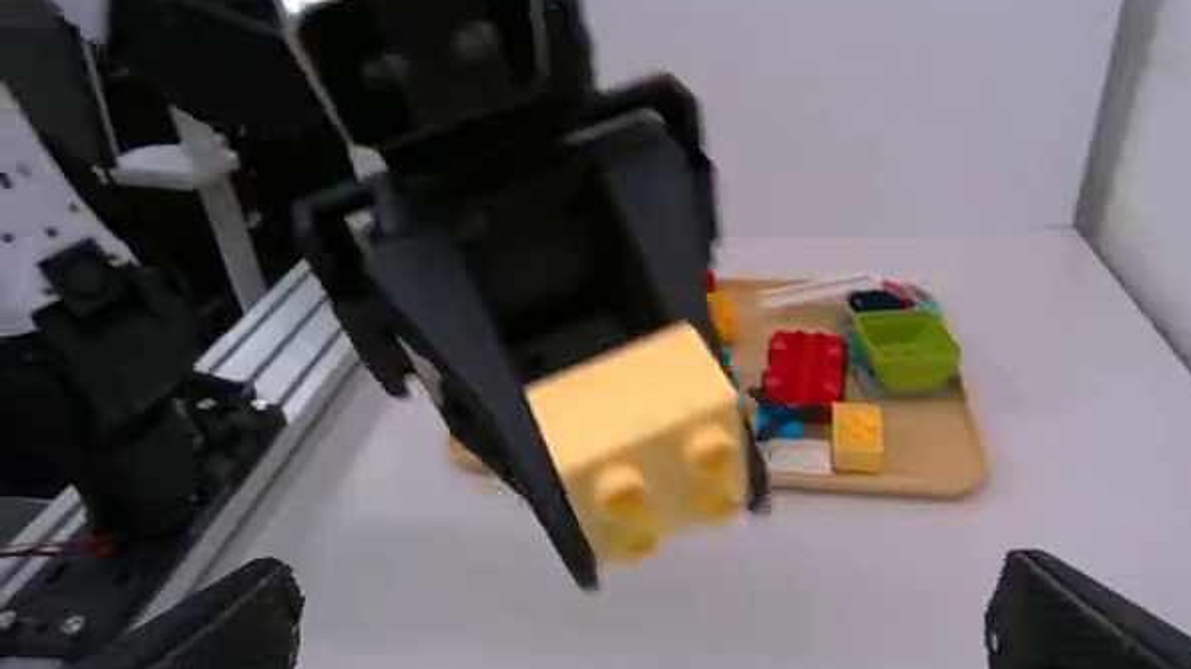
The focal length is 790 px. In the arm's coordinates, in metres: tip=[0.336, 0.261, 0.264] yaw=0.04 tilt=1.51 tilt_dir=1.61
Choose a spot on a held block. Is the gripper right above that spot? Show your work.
Held block: pixel (641, 432)
Going straight down, the gripper lands: below the picture
Offset right in the picture ≈ -0.002 m
Offset up in the picture ≈ 0.033 m
Picture right, in the arm's axes = (cos(yaw), sin(yaw)) = (cos(0.04), sin(0.04)) = (0.999, 0.040)
Picture up, in the arm's axes = (-sin(yaw), cos(yaw)) = (-0.040, 0.999)
Move = offset right · picture right + offset up · picture up = -0.002 · (0.999, 0.040) + 0.033 · (-0.040, 0.999) = (-0.003, 0.033) m
New position = tip + move = (0.336, 0.261) + (-0.003, 0.033) = (0.333, 0.294) m
Distance to move = √((-0.003)² + 0.033²) = 0.033 m
Lined up (within 0.02 m)? 0.033 ≥ 0.02, so no
